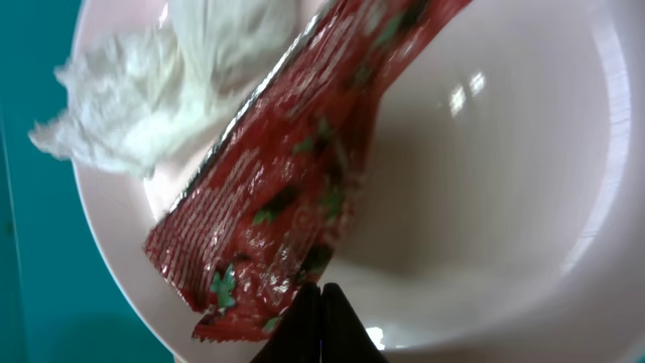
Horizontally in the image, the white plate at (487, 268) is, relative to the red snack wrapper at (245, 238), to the right.
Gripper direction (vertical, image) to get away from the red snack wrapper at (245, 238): down.
